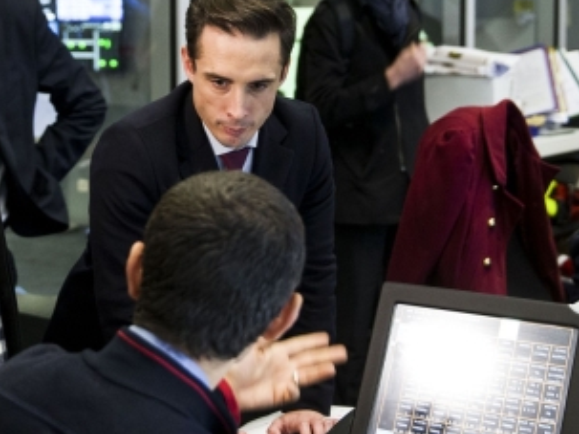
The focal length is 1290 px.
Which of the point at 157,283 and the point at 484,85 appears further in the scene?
the point at 484,85

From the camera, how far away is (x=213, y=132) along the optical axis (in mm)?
2247

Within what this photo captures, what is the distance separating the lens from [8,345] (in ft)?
7.26

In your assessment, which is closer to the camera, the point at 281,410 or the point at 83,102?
the point at 281,410

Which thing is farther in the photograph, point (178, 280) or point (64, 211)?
point (64, 211)

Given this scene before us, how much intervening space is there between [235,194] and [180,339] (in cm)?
17

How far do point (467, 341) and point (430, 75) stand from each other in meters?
3.11

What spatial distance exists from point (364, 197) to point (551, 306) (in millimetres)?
2305

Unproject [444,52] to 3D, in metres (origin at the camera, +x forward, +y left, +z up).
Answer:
(4.93, -0.59, 0.63)

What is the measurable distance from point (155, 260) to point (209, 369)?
13 centimetres

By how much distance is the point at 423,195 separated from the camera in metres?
3.05

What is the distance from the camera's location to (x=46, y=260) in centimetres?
395

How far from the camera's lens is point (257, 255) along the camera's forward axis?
139 centimetres

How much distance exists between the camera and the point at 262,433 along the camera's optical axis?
2272mm

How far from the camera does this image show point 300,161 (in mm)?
2366

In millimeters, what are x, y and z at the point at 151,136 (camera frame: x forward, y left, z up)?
(2221, 236, 138)

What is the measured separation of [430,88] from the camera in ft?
16.4

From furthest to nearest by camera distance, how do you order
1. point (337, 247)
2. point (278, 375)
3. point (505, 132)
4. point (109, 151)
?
point (337, 247) → point (505, 132) → point (109, 151) → point (278, 375)

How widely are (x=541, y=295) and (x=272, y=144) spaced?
108 cm

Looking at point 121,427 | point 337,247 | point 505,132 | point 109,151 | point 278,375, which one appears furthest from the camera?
point 337,247

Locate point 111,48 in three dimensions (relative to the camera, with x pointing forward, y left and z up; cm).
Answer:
(413, 57, 54)

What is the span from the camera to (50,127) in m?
3.18

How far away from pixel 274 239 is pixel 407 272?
1.72 metres
